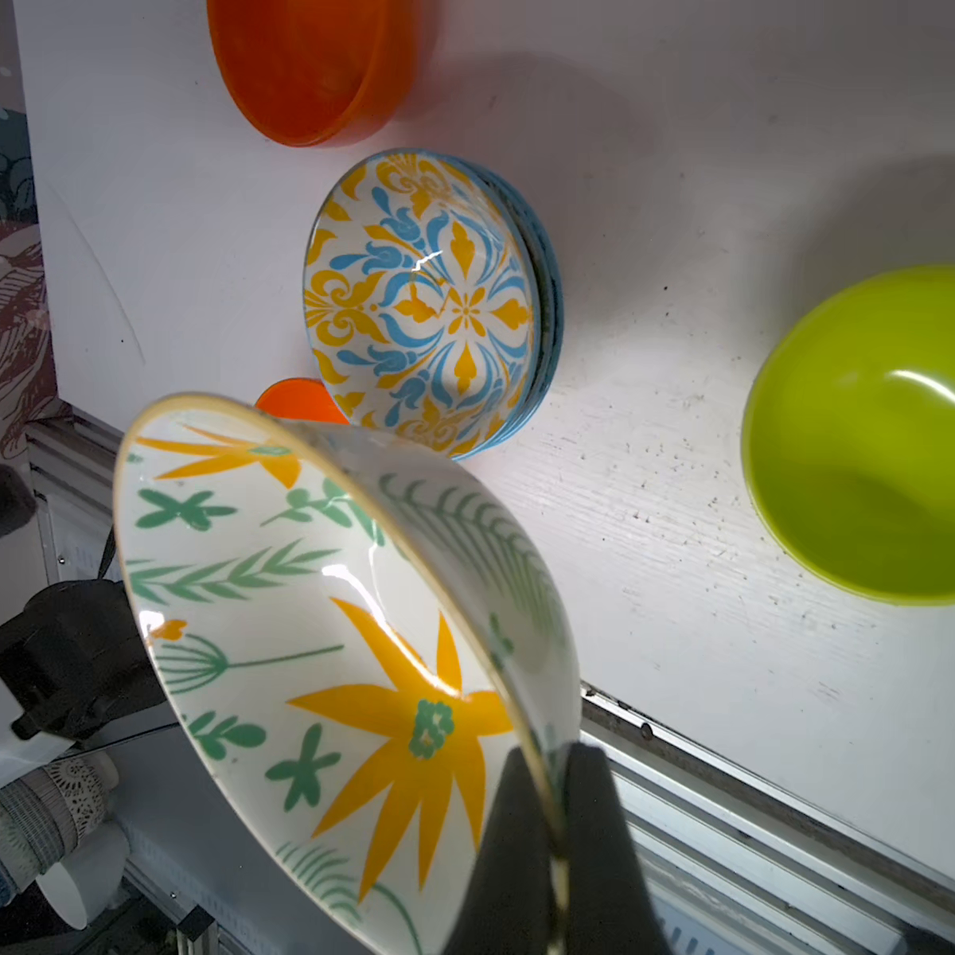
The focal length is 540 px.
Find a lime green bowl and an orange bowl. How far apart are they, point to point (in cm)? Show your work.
Lime green bowl: at (936, 422), depth ≈ 21.7 cm
Orange bowl: at (315, 61), depth ≈ 27.6 cm
Gap across the image ≈ 33.1 cm
Depth gap = 27.6 - 21.7 = 5.9 cm
Total distance = √(gap across the image² + depth gap²) = √(33.1² + 5.9²) = 33.6 cm
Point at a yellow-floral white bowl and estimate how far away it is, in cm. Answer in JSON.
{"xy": [347, 605], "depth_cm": 14.5}
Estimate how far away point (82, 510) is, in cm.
52.3
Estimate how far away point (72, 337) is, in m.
0.464
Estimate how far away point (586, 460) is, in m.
0.296
